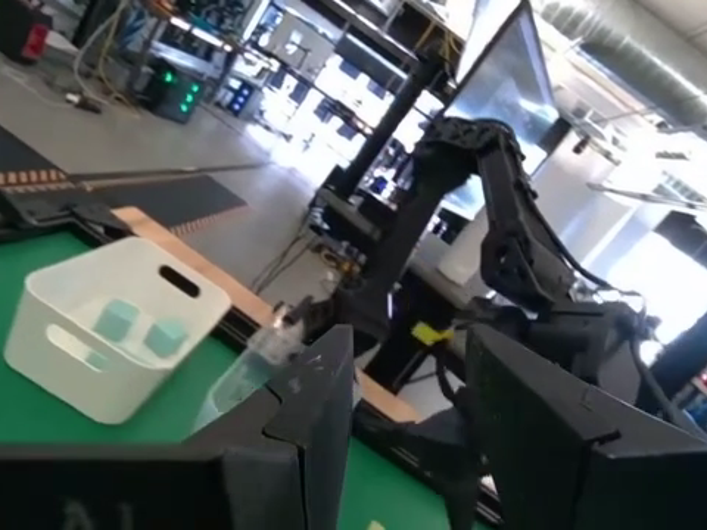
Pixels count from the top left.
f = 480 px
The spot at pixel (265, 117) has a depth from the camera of 4.98m.
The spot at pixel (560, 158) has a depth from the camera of 4.84m.
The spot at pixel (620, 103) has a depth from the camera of 4.35m.
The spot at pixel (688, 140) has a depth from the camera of 4.17m.
